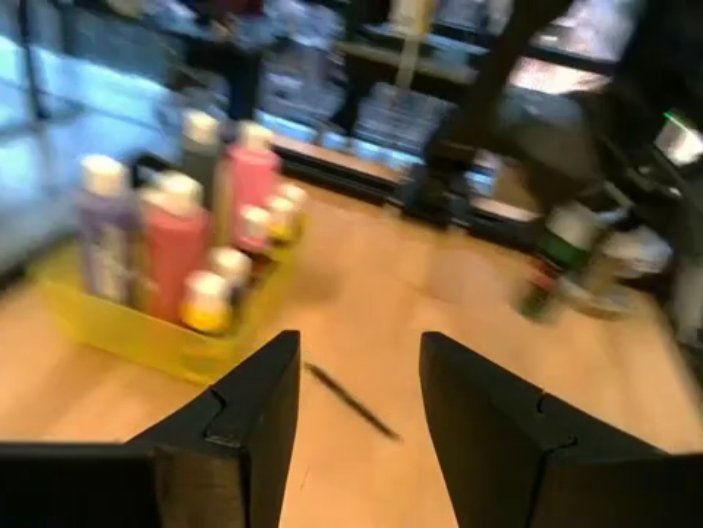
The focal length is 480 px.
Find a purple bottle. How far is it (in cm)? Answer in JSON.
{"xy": [107, 204], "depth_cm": 37.3}
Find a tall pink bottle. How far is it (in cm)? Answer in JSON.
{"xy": [175, 214], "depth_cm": 37.2}
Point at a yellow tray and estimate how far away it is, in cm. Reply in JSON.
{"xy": [103, 324], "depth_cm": 40.3}
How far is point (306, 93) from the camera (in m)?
3.32
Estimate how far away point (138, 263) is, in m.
0.41
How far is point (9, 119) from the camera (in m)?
2.76
